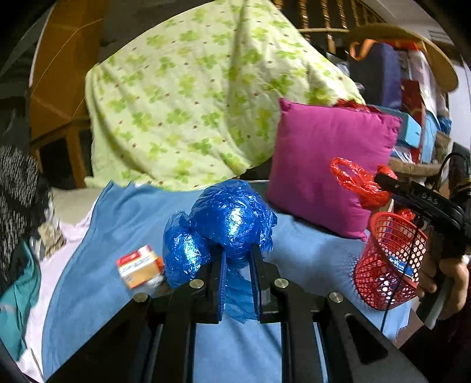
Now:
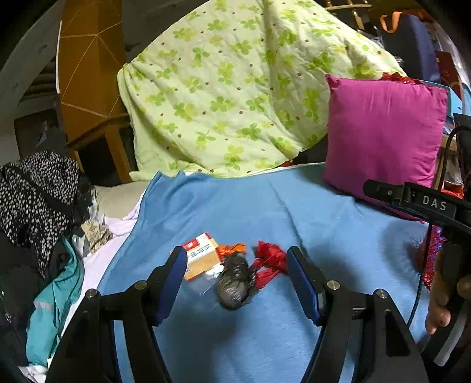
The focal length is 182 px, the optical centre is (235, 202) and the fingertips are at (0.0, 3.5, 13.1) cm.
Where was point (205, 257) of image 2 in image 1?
[145, 267]
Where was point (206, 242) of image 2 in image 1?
[147, 254]
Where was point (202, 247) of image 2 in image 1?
[143, 259]
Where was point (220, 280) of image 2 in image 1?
[159, 289]
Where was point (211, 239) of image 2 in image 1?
[152, 252]
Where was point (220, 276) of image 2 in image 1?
[159, 286]
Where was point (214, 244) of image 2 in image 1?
[154, 256]
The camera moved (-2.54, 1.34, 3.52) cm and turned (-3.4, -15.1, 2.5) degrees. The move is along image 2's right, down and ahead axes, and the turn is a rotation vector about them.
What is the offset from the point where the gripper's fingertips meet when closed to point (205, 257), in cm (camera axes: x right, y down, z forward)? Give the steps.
Match in image 1: (145, 267)
Lens distortion: too large to triangulate
Depth ≈ 29.6 cm
Right of the camera ≈ -5.1 cm
Down from the camera ≈ 9.3 cm
Offset = (right, down, depth) - fingertips = (-5.1, 9.3, 29.6) - (0.0, 3.5, 13.1) = (-5.1, 5.8, 16.5) cm
Between the fingers? no
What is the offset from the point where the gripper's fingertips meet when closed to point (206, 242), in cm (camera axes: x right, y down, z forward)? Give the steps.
Match in image 1: (147, 254)
Lens distortion: too large to triangulate
Depth ≈ 31.3 cm
Right of the camera ≈ -5.1 cm
Down from the camera ≈ 7.1 cm
Offset = (right, down, depth) - fingertips = (-5.1, 7.1, 31.3) - (0.0, 3.5, 13.1) = (-5.1, 3.6, 18.2) cm
Between the fingers? no
